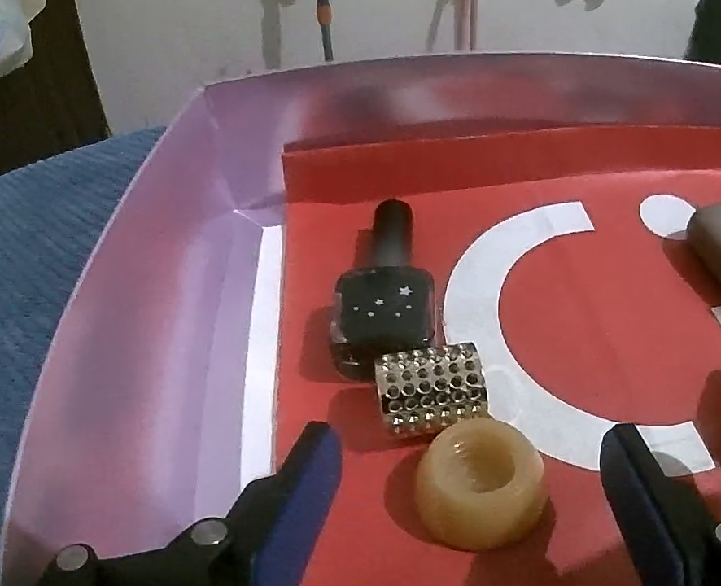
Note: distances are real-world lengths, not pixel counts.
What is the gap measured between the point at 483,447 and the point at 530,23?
1.399 meters

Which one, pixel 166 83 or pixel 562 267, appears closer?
pixel 562 267

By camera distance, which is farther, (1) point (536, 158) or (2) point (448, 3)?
(2) point (448, 3)

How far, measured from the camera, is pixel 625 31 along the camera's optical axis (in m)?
1.193

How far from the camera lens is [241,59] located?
49.49 inches

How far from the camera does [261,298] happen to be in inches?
7.88

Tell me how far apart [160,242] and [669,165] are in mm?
242

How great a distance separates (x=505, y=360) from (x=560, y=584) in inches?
3.08

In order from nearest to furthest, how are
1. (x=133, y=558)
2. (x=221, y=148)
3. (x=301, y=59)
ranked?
(x=133, y=558)
(x=221, y=148)
(x=301, y=59)

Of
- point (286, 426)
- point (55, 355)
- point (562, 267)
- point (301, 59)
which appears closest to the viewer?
point (55, 355)

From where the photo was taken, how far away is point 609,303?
0.580ft

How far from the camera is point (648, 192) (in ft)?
0.710

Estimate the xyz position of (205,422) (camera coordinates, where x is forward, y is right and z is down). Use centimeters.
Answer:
(16.2, -5.4, 4.3)

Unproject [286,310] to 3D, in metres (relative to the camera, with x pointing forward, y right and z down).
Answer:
(0.193, -0.029, 0.007)

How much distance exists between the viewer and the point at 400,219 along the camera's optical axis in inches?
7.79

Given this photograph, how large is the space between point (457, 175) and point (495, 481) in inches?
5.81

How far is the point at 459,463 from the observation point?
12.4 centimetres

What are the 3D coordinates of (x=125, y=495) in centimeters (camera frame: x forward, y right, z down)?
(11.2, -6.3, 5.0)

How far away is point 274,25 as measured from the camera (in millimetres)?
1197

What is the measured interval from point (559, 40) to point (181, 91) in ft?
3.577

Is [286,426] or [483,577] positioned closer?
[483,577]

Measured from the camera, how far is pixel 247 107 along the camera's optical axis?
0.674 feet

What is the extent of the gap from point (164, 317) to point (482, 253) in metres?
0.126
